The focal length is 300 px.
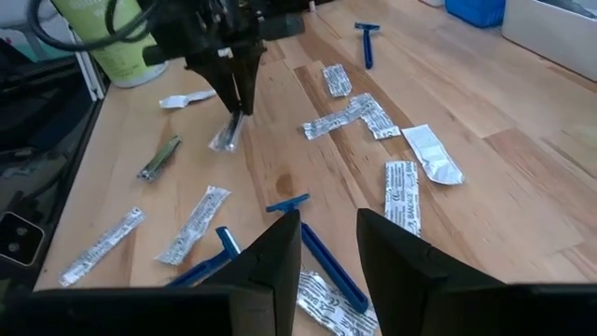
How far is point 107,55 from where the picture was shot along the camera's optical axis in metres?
0.48

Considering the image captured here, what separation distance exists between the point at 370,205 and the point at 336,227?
0.04m

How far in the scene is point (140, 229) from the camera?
0.30m

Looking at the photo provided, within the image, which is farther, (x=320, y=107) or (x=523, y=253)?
(x=320, y=107)

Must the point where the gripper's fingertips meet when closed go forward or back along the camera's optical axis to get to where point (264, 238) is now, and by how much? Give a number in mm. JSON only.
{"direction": "back", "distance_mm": 29}

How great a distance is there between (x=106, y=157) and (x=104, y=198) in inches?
3.15

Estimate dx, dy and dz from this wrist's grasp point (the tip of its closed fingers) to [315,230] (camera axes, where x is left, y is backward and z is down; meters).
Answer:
(0.001, -0.154, 0.036)

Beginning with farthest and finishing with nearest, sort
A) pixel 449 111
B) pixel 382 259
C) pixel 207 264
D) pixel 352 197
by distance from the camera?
pixel 449 111, pixel 352 197, pixel 207 264, pixel 382 259

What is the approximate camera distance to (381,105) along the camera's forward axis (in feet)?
1.19

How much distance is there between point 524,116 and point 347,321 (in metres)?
0.27

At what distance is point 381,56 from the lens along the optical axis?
439mm

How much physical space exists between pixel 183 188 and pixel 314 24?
15.65 inches

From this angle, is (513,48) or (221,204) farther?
(513,48)

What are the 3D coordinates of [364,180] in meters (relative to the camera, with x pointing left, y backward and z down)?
(-0.057, -0.290, 0.013)

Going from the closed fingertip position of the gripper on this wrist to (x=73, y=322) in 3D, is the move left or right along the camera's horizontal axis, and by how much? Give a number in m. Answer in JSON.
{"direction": "left", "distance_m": 0.038}

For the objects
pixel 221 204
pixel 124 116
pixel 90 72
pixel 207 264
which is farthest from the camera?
pixel 90 72

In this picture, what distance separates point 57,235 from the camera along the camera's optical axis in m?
0.32

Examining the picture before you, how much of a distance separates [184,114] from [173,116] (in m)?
0.02

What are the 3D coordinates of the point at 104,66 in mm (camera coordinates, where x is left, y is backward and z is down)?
(335, -504, -169)

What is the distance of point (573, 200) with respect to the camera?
23.6cm

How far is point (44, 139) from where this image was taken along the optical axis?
1.19 metres

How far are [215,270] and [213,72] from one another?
0.21 metres

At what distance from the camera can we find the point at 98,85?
523 millimetres

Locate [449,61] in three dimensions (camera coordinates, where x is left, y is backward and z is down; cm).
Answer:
(-19.2, -39.9, -14.1)

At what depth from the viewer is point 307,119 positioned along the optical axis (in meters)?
0.37

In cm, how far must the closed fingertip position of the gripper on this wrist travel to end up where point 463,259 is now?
16.3
